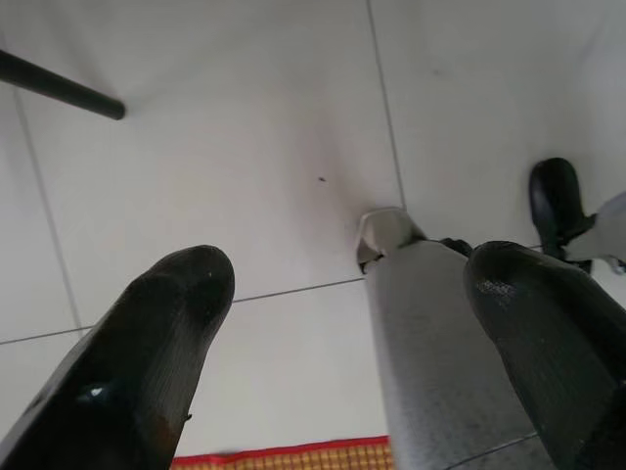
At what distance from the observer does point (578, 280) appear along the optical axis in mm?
71

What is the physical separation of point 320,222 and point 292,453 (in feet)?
1.330

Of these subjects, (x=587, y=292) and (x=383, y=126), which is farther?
(x=383, y=126)

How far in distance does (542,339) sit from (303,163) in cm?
55.7

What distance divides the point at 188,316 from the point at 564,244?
2.032ft

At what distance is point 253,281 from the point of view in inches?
25.08

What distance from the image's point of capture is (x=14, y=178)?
0.646 m

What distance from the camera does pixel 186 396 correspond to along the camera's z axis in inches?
2.99

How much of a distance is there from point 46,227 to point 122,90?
0.854 feet

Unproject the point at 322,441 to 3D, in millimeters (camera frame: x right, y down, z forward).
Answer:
(5, 344, 657)

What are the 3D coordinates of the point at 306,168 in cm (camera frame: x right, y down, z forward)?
(-1.9, -10.1, 61.2)

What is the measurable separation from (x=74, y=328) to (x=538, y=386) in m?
0.758

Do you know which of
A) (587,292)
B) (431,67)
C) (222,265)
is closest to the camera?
(587,292)

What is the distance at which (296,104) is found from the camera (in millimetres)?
605

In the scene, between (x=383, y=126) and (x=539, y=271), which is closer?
(x=539, y=271)

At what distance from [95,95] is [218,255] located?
0.569 meters

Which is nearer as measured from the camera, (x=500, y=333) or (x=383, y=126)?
(x=500, y=333)

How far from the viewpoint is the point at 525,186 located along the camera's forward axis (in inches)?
23.91

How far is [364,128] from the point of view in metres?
0.600

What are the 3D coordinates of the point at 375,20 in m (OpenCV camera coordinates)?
(0.083, -0.319, 0.587)

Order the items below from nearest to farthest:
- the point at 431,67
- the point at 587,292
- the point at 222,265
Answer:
1. the point at 587,292
2. the point at 222,265
3. the point at 431,67

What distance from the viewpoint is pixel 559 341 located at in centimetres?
6.9

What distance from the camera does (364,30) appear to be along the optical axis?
589mm
